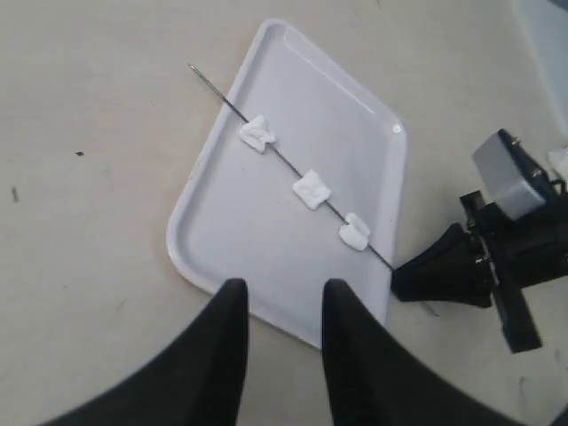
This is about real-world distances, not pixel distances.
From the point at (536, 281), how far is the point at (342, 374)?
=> around 28.6 centimetres
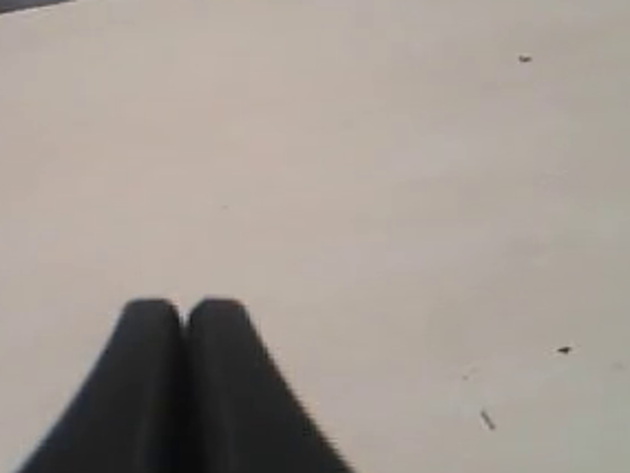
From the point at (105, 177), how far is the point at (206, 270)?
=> around 9.2 centimetres
